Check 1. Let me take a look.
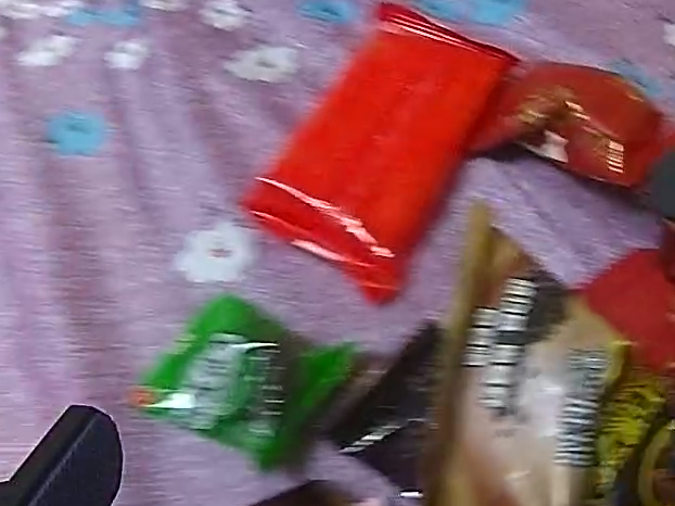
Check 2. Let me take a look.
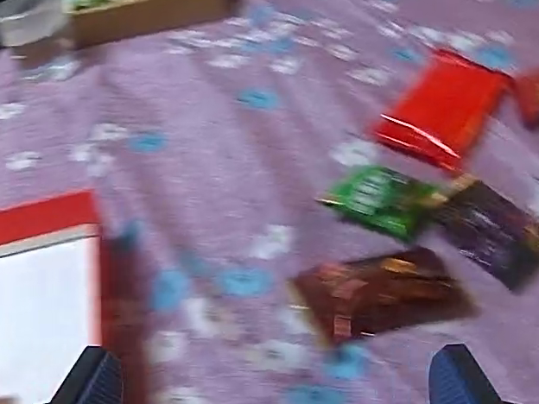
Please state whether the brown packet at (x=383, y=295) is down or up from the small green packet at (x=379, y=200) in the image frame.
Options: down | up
down
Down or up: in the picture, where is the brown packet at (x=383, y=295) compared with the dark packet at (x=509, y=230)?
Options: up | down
down
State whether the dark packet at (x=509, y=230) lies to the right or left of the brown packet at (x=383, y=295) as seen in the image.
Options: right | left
right
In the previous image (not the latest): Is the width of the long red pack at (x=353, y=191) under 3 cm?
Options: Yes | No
No
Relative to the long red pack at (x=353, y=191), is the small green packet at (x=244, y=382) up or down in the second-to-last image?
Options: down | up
down
